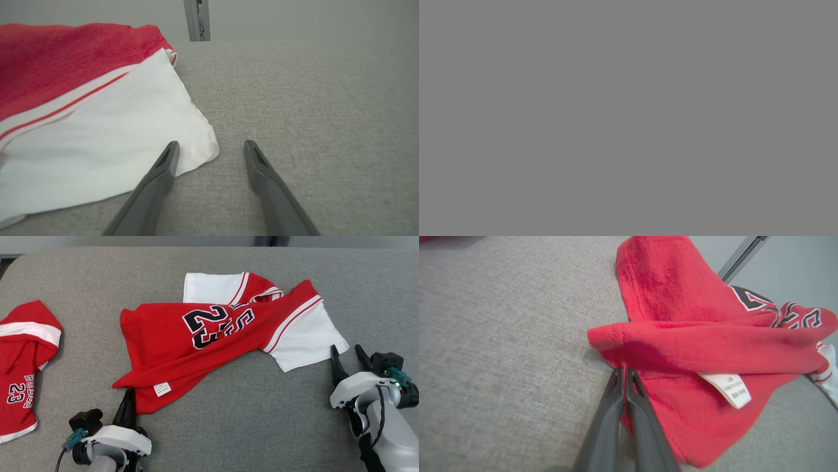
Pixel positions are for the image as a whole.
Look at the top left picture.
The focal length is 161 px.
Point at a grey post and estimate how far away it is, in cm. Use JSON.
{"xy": [197, 19], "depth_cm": 45.4}
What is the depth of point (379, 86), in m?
0.143
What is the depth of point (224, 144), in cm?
10.6
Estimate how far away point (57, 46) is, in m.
0.115
